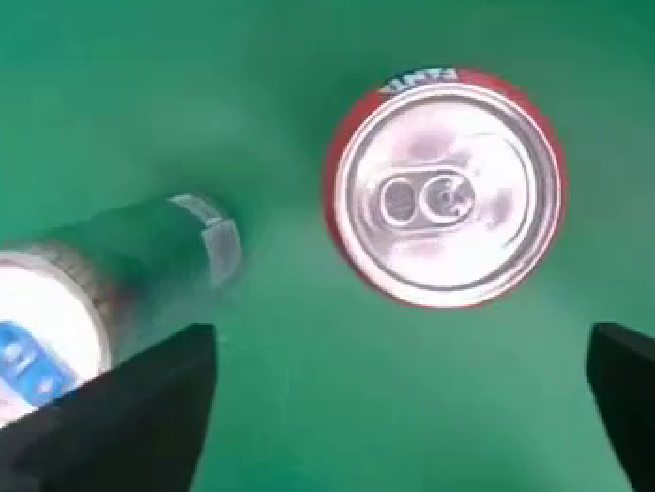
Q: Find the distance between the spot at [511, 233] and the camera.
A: About 14.5 centimetres from the camera.
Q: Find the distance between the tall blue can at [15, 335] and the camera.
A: About 15.5 centimetres from the camera.
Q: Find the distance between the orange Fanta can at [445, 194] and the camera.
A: About 14.6 centimetres from the camera.
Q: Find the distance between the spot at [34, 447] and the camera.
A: About 6.4 centimetres from the camera.
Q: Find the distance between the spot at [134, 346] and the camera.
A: About 16.5 centimetres from the camera.
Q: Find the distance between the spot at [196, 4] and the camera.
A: About 26.4 centimetres from the camera.
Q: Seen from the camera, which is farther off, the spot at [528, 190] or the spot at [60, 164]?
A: It's the spot at [60, 164].
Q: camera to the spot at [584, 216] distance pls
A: It's 26.4 centimetres away.
